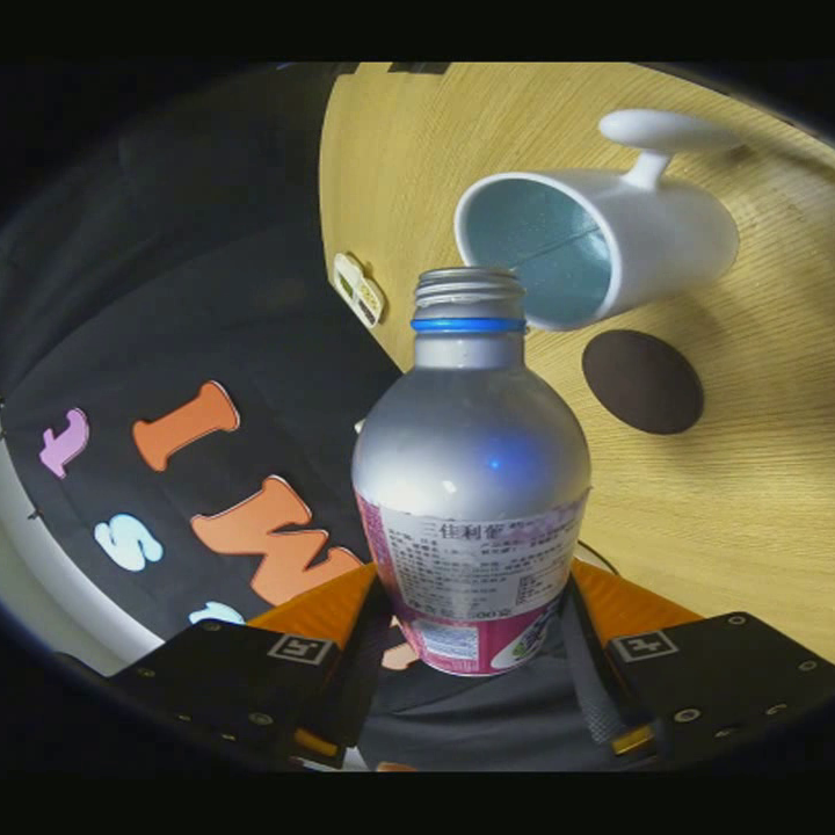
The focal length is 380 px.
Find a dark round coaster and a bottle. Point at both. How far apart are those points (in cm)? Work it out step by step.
Dark round coaster: at (640, 372), depth ≈ 21.0 cm
Bottle: at (470, 450), depth ≈ 7.8 cm
Difference in the image plane ≈ 11.6 cm
Depth difference = 21.0 − 7.8 = 13.2 cm
Distance = √(difference in the image plane² + depth difference²) = √(11.6² + 13.2²) = 17.6 cm
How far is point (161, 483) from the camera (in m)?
0.55
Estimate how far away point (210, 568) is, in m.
0.57
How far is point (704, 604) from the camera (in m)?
0.31
